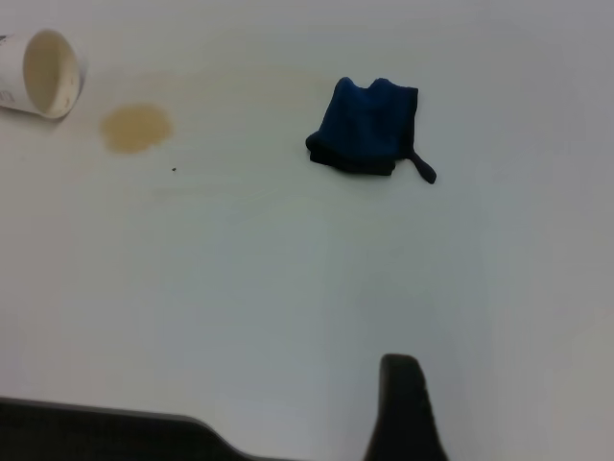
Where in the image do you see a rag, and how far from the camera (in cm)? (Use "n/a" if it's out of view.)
(366, 128), 60.8 cm

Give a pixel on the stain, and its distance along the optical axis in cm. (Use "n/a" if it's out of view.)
(137, 126), 62.7 cm

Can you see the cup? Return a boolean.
true

